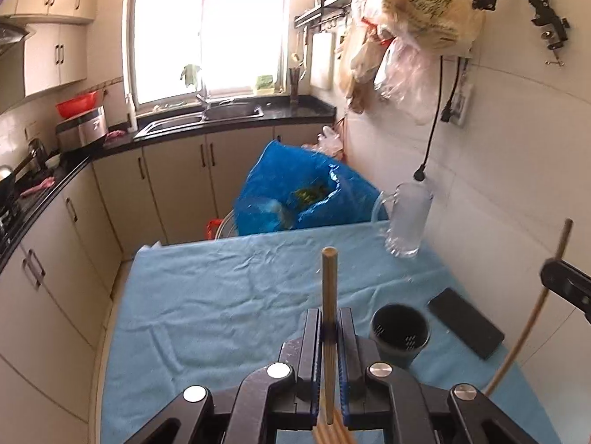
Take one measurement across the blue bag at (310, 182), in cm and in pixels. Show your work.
Actual span: about 38.2 cm
Endpoints: (241, 190), (362, 177)
Span in pixels = sqrt((362 - 241)^2 + (190 - 177)^2) = 122 px
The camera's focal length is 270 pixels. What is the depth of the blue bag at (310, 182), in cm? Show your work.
Depth = focal length * actual span / span in pixels = 270 * 38.2 / 122 = 84.5 cm
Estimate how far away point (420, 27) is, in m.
0.416
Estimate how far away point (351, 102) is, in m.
1.004
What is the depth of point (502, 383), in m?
0.353
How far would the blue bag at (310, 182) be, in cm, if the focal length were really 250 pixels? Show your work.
Depth = focal length * actual span / span in pixels = 250 * 38.2 / 122 = 78.3 cm
